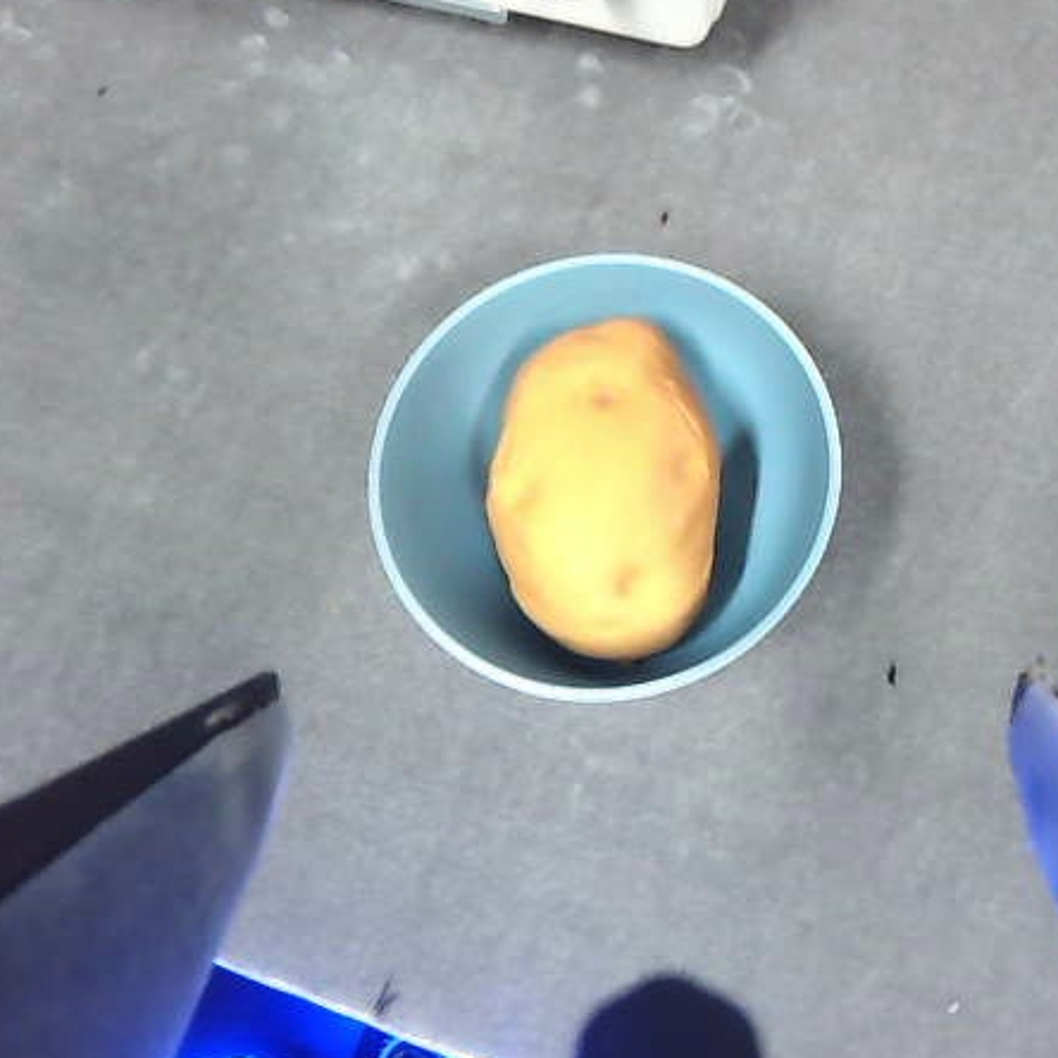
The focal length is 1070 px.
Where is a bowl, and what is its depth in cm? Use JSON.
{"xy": [756, 372], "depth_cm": 30.4}
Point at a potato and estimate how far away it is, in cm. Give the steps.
Location: (608, 456)
Opposite edges: (602, 322), (602, 656)
Size in pixels = 656 - 322 = 334 px
True size: about 9.1 cm
Distance = focal length * true size / size in pixels = 1070 * 9.1 / 334 = 29.2 cm
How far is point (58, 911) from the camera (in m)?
0.062
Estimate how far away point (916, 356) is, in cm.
33.2
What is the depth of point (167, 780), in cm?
8.2
